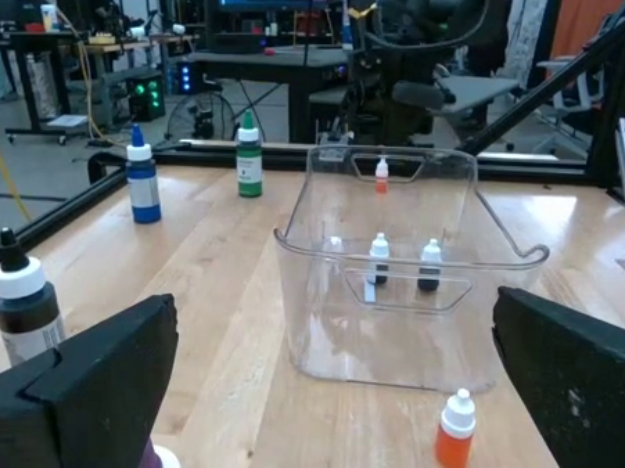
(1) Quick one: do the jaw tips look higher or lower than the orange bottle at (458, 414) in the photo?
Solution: higher
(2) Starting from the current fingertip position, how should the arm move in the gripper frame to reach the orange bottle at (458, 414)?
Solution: right by 0.077 m, down by 0.119 m and forward by 0.089 m
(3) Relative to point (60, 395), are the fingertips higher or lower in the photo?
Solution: higher
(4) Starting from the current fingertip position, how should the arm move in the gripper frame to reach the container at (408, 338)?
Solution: right by 0.061 m, down by 0.104 m and forward by 0.137 m
